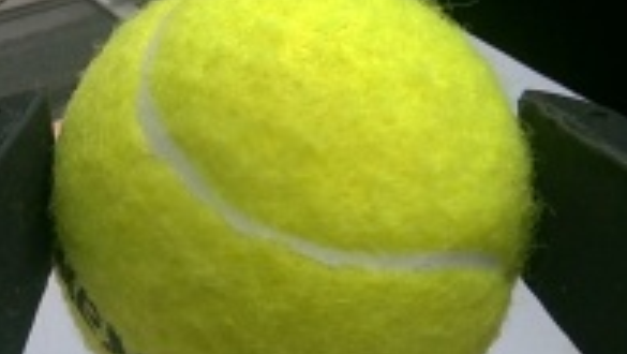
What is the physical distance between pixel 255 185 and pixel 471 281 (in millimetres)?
24

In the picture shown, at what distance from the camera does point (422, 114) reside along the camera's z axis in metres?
0.069

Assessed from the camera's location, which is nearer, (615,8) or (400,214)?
(400,214)

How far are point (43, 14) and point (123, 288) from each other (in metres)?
2.000

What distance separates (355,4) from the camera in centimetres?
7.4

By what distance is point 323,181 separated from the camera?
2.51 inches

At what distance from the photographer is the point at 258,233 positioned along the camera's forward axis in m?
0.063

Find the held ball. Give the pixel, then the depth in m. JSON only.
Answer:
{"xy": [290, 207], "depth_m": 0.063}

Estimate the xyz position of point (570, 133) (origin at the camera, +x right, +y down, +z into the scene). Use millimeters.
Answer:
(32, -5, 92)

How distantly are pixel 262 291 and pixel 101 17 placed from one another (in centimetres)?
199.9

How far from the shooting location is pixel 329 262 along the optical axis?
0.209 ft

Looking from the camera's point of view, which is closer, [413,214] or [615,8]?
[413,214]

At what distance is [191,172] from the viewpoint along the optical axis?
0.064 m

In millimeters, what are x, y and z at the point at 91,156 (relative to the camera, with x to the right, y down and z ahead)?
(-23, -2, 70)

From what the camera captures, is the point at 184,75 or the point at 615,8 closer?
the point at 184,75

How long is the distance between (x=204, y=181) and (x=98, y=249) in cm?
1.4

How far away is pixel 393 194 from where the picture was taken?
0.215 feet

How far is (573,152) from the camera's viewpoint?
0.091 metres
